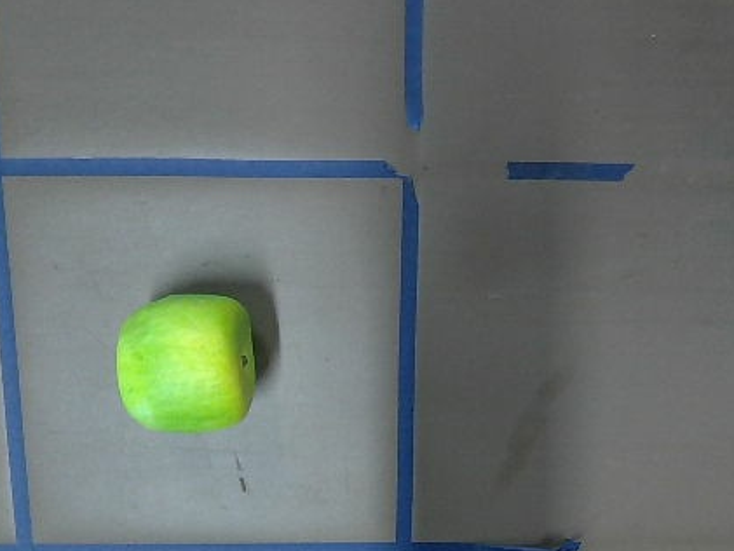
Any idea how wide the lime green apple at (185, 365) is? Best guess: 74mm.
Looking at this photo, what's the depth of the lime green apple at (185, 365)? It's roughly 413mm from the lens.
